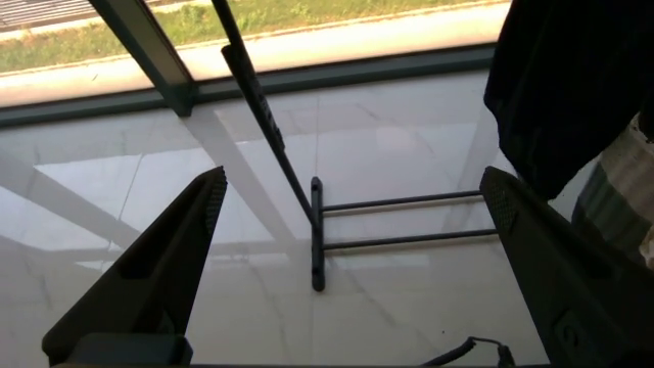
- distance between the spot at pixel (110, 96) and the spot at pixel (130, 278) (cm): 140
- distance between the spot at pixel (136, 156) and the spot at pixel (484, 253) (cm): 114
- true distance the spot at pixel (470, 181) to the spot at pixel (287, 107) (cm): 63
- viewer distance to the spot at pixel (130, 278) (cm): 14
- the spot at pixel (136, 156) depth (from camera) (cm): 116
- depth to the spot at pixel (287, 107) (cm): 116
